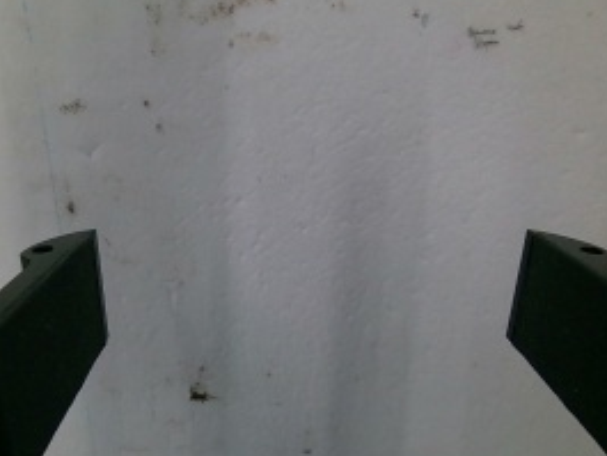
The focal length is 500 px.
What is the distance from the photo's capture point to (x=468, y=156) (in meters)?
0.160

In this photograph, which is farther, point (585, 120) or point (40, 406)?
point (585, 120)

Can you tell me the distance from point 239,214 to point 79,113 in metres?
0.059

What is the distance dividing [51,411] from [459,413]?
139 mm

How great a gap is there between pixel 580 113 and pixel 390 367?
99 millimetres

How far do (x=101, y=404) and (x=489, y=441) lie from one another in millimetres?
136

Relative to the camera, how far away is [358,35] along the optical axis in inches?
6.01

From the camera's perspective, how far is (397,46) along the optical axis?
0.154m

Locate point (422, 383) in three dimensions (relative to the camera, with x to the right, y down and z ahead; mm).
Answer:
(40, 53, 171)

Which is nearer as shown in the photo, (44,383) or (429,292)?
(44,383)

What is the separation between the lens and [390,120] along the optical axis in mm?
157

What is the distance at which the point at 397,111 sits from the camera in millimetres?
156

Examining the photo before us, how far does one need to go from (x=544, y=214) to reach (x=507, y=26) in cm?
5.8

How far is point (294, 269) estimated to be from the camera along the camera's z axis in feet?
0.533

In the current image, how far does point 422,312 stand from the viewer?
0.547 feet

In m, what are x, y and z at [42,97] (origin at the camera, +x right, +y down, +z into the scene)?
(-0.082, -0.041, 0.151)

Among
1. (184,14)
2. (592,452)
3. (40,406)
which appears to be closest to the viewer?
(40,406)

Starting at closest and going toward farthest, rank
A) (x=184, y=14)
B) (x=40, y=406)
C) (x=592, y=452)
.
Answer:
(x=40, y=406), (x=184, y=14), (x=592, y=452)

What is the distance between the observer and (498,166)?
160 mm

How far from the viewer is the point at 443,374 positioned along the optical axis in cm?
17.0

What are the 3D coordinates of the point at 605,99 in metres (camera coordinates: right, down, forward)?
(0.091, -0.039, 0.159)

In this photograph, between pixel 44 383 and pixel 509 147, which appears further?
pixel 509 147
